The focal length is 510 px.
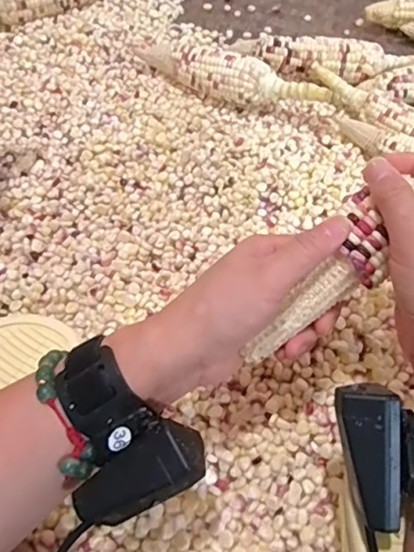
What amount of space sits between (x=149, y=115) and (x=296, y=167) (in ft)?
0.572

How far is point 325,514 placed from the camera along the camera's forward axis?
369mm

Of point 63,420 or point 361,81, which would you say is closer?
point 63,420

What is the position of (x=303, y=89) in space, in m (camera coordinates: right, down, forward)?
(0.101, -0.195, 0.513)

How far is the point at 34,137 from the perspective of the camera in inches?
21.82

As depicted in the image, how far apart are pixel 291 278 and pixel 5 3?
55.1 centimetres

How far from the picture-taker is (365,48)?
55.5cm

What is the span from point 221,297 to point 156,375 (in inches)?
2.20

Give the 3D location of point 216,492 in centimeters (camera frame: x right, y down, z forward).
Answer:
(0.8, 15.2, 37.6)

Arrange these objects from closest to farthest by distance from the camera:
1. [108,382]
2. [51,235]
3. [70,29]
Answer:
1. [108,382]
2. [51,235]
3. [70,29]

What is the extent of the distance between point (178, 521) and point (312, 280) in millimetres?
193

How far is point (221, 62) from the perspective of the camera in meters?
0.529

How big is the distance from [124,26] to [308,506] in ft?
1.908

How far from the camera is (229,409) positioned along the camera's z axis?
405 mm

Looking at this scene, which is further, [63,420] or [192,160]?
[192,160]

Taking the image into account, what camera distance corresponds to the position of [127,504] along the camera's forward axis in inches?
10.93

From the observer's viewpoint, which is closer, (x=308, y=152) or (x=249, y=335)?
(x=249, y=335)

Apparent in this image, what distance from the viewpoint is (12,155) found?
53.9 centimetres

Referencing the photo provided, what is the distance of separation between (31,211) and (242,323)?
0.300m

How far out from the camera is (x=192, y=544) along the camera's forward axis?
0.362m

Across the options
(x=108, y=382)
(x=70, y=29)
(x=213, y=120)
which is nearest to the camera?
(x=108, y=382)

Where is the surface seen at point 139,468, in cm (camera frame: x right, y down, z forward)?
(-3.4, 9.9, 27.7)

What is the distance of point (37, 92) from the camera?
1.907 feet
